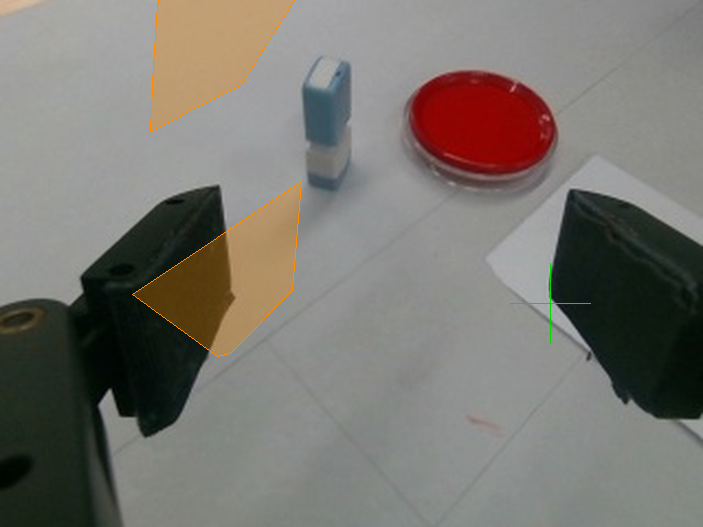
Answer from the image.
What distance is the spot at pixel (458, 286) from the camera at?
20.7 cm.
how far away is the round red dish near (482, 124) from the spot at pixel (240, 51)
15.4 cm.
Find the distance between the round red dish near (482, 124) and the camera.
24.4 cm.
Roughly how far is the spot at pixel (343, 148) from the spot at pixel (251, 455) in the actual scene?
13.6 cm.
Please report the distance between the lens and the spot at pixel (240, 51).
29.2 cm.
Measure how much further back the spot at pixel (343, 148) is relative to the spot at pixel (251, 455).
5.3 cm.
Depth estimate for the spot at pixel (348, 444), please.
17.1 cm.
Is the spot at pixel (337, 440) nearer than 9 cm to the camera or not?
No.
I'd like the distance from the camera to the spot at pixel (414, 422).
17.5 cm.
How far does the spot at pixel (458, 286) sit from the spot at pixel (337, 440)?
8.2 cm.
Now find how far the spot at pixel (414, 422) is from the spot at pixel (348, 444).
2.5 cm.
